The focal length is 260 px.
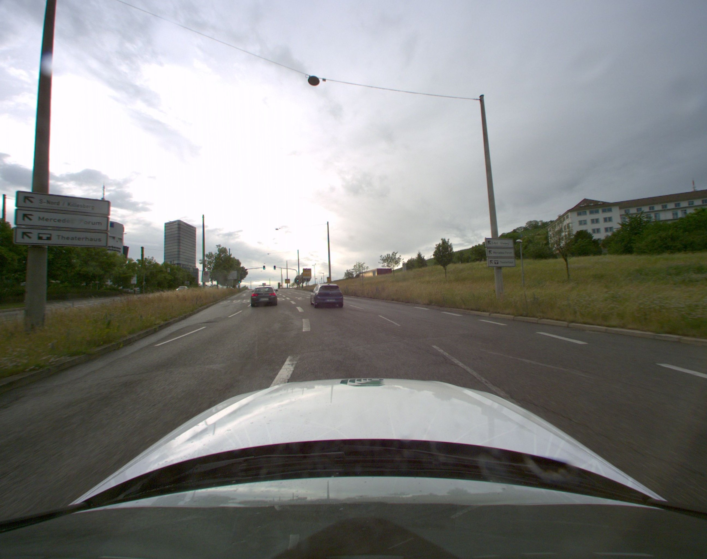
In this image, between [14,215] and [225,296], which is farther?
[225,296]

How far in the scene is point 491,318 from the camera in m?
10.9

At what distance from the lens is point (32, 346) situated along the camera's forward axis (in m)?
5.41

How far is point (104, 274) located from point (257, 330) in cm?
5507

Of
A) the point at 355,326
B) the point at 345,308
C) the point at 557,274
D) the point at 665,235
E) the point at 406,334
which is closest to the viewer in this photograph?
the point at 406,334

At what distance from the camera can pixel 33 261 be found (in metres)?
34.3

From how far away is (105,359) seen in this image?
19.5ft

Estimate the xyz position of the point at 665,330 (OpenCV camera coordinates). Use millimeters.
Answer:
(8118, 1360, 6983)

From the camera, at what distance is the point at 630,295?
987 cm

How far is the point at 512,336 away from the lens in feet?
23.0

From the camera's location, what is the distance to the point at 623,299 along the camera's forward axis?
364 inches

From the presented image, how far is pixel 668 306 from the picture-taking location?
798cm

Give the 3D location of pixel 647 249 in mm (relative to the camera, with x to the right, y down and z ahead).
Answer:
(35453, -3447, 32481)

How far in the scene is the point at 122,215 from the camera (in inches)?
346

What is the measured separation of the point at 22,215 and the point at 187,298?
12.3m

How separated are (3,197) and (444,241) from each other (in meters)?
33.0

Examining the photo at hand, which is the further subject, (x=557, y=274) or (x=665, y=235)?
(x=665, y=235)

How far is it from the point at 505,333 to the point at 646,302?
17.7ft

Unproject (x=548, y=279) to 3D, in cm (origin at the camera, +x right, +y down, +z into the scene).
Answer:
(1653, 12, 2300)

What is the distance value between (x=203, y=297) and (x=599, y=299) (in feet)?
82.8

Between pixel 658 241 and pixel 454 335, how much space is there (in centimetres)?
4188

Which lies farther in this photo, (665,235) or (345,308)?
(665,235)

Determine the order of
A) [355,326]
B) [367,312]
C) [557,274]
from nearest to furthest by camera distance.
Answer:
[355,326]
[367,312]
[557,274]
